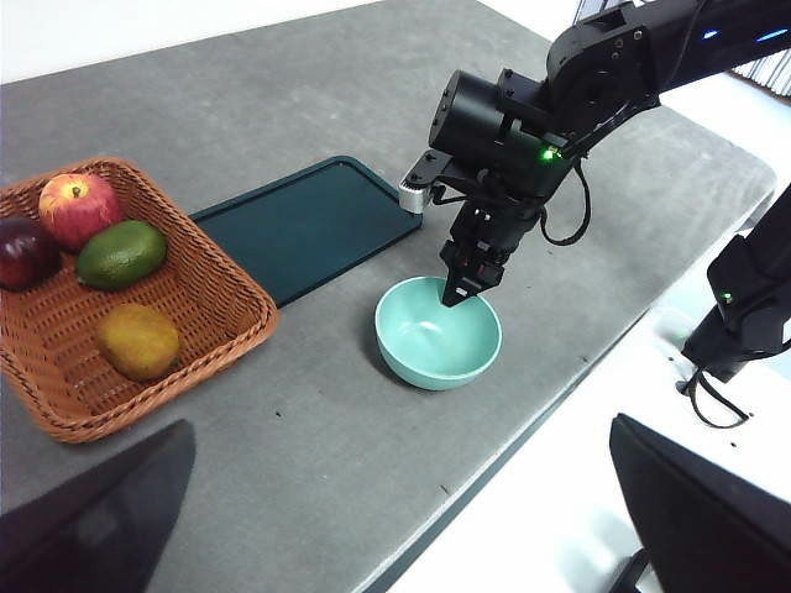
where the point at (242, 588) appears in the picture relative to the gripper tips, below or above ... below
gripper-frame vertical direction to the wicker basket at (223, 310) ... down
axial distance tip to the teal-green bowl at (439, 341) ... 41.4 cm
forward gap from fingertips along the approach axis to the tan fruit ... 31.3 cm
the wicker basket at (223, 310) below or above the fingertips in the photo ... above
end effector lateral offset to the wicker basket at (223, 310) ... left 17.2 cm
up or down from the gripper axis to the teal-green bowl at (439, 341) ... down
